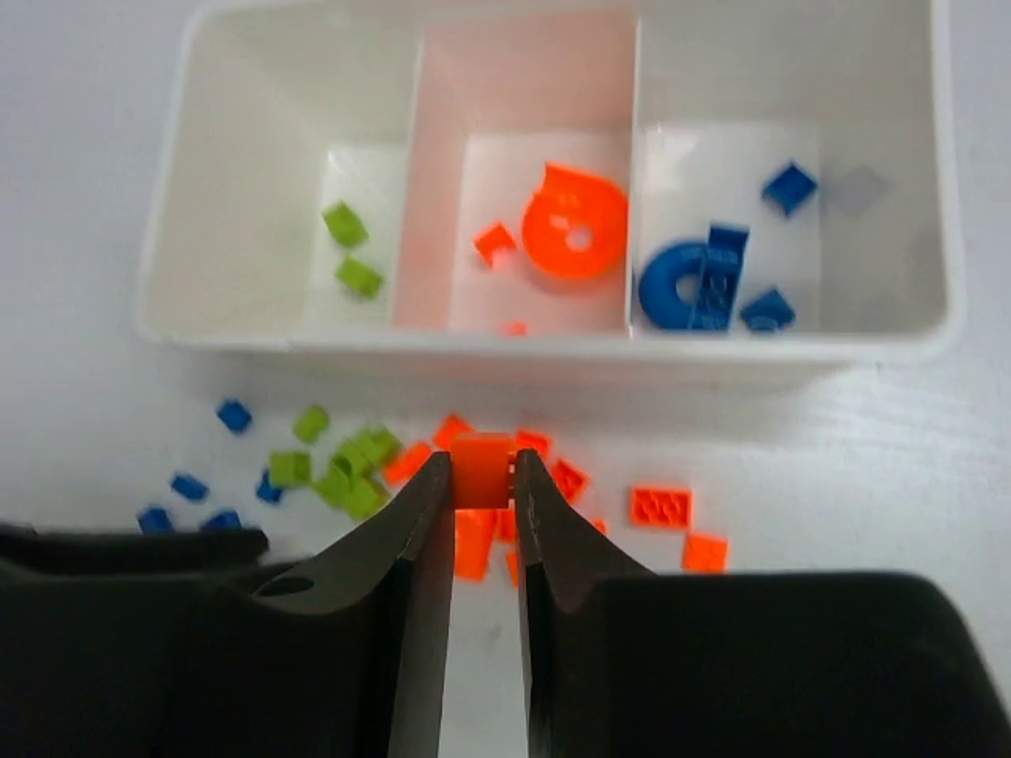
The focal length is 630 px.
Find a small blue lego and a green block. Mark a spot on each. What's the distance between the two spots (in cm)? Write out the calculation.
Small blue lego: at (187, 485), depth ≈ 30.5 cm
Green block: at (345, 228), depth ≈ 30.3 cm
Offset across the image ≈ 14.8 cm
Depth offset = 30.5 − 30.3 = 0.2 cm
Distance = √(offset across the image² + depth offset²) = √(14.8² + 0.2²) = 14.8 cm
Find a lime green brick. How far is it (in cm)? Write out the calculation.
Pixel: (364, 280)
Edge pixels: (341, 265), (378, 290)
Size in pixels = √((378 − 341)² + (290 − 265)²) = 45 px
True size ≈ 2.1 cm
Depth = focal length × true size ÷ size in pixels = 630 × 2.1 ÷ 45 = 29.4 cm
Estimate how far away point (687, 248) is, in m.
0.26
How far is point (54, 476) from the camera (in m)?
0.34
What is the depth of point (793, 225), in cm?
26.5
